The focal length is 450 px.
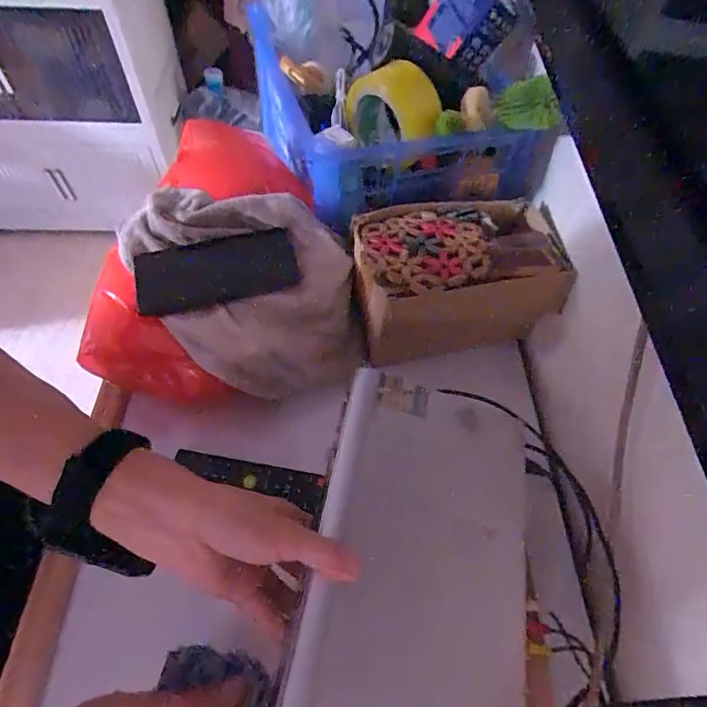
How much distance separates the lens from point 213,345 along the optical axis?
448mm

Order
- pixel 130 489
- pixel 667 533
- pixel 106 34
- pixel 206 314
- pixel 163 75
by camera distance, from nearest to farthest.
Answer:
pixel 130 489
pixel 667 533
pixel 206 314
pixel 106 34
pixel 163 75

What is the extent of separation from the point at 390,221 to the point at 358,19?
44.0cm

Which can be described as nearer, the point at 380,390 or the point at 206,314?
the point at 380,390

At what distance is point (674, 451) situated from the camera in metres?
0.34

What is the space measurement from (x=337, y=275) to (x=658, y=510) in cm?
36.8

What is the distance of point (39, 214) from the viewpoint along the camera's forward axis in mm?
1608

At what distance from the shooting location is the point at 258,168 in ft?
1.83

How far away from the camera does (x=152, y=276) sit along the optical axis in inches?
18.67

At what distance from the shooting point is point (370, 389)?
15.05 inches

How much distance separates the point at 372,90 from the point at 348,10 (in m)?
0.33

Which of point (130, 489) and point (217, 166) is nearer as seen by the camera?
point (130, 489)

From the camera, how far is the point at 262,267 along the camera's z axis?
1.599ft

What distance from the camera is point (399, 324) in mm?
469

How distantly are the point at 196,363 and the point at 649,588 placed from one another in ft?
1.43

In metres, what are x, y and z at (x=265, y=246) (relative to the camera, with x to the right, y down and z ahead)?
(-0.096, -0.118, 0.495)

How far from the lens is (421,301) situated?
0.44 m

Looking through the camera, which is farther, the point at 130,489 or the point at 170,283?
the point at 170,283

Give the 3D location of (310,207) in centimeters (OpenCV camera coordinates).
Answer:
(-5.0, -17.0, 52.5)

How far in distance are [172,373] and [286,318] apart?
0.13 meters

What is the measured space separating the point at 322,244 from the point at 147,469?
317 millimetres

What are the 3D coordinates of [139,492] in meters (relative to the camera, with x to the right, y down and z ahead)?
(-0.126, 0.082, 0.268)

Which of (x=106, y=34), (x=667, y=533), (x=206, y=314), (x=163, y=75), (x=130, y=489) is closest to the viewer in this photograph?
(x=130, y=489)
